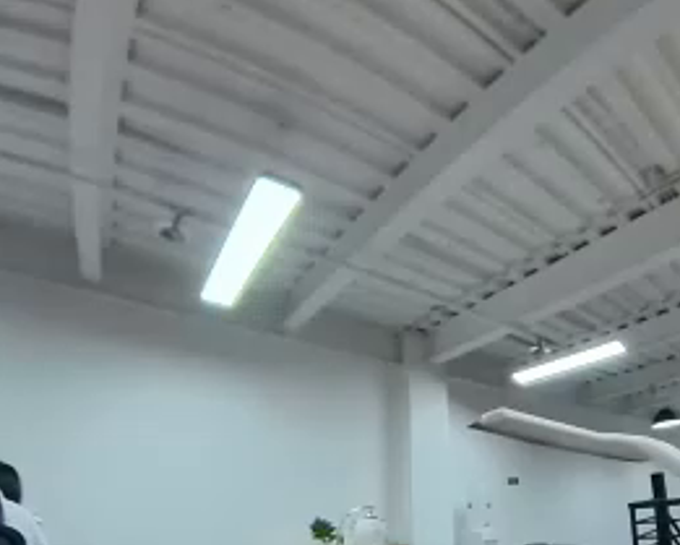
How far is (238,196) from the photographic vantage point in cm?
260.9

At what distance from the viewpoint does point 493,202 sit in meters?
2.452

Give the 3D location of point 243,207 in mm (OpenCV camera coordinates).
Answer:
(-430, -295, 1802)

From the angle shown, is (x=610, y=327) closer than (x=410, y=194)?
No

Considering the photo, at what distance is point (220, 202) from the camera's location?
2645 mm

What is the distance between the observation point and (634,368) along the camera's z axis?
4.939 meters

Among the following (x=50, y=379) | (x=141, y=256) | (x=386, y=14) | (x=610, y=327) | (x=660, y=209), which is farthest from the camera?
(x=610, y=327)

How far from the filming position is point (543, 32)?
1537 millimetres

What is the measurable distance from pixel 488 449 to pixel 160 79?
474.9 centimetres

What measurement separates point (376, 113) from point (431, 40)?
468 millimetres

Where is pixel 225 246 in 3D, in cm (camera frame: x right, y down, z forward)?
(-58.5, -14.1, 204.7)

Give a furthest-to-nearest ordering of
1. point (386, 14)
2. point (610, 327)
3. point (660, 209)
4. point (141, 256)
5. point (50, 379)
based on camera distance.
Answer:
point (610, 327), point (141, 256), point (50, 379), point (660, 209), point (386, 14)

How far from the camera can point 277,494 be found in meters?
2.981

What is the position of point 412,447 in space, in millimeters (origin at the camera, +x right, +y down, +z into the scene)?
(692, 1710, 3547)

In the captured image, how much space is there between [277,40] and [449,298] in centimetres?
263.3

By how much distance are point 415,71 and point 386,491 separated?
352.6cm

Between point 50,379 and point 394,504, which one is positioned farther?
point 394,504

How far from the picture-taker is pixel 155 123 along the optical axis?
210.1 cm

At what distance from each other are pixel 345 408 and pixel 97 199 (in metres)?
2.690

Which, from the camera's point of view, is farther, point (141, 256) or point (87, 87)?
point (141, 256)

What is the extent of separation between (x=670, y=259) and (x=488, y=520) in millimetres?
3057

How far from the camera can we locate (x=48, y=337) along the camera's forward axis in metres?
2.689

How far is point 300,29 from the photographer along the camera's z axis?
1667 mm
